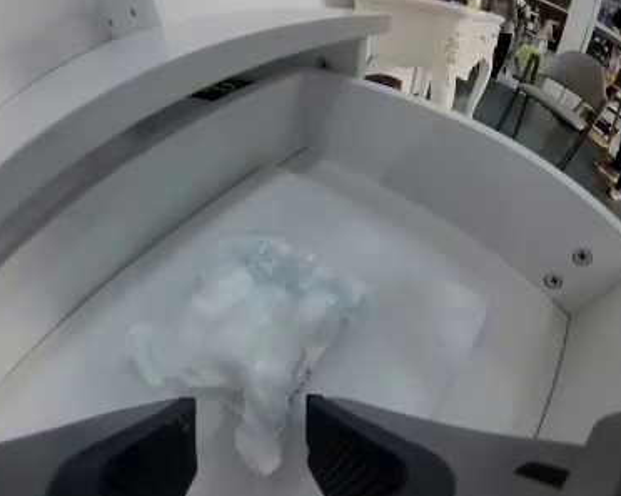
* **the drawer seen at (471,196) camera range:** 17.3 centimetres
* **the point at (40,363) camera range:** 9.4 centimetres
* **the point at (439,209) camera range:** 19.5 centimetres
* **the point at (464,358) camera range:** 13.4 centimetres
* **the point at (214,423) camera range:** 10.0 centimetres
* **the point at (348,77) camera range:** 18.6 centimetres
